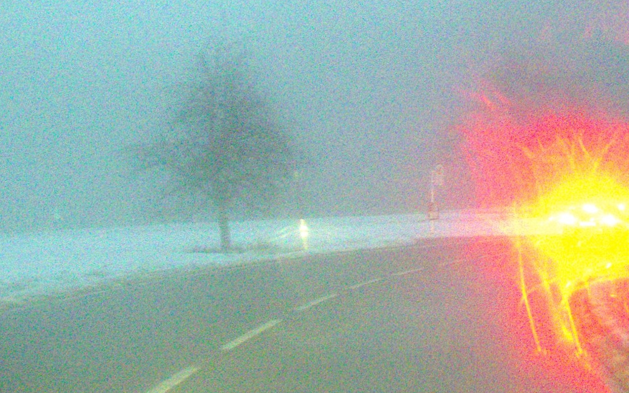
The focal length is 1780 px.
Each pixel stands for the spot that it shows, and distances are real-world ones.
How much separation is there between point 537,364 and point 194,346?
11.1 feet

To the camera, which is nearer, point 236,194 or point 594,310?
point 594,310

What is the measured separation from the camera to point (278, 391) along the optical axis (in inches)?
539

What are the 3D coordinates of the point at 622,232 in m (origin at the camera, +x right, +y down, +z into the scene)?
(9.44, 1.09, 54.10)

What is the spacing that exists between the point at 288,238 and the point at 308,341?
30581mm

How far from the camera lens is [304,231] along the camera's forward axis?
48.2 meters

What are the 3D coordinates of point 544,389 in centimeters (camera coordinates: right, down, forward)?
(185, 154, 1423)

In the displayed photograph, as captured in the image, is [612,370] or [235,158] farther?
[235,158]

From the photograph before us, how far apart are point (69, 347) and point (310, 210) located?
31681 millimetres

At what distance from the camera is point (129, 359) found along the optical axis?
1579 cm

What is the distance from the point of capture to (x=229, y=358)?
16.3m

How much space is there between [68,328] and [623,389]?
6.89 m

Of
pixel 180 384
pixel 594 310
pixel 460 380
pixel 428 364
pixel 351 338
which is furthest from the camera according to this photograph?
pixel 594 310

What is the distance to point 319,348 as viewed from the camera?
17.4 metres

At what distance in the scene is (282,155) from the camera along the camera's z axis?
59166 millimetres

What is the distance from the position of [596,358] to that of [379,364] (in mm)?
2594

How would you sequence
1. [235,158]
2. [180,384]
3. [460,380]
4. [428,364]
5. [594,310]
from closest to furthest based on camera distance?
[180,384] < [460,380] < [428,364] < [594,310] < [235,158]

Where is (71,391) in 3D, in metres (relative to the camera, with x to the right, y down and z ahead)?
(-1.80, 1.43, 13.19)

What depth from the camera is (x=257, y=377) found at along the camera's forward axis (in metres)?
14.7

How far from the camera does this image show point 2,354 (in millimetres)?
15894

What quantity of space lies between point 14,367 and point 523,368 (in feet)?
14.6

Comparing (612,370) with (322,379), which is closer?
(322,379)

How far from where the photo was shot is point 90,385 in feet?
45.4
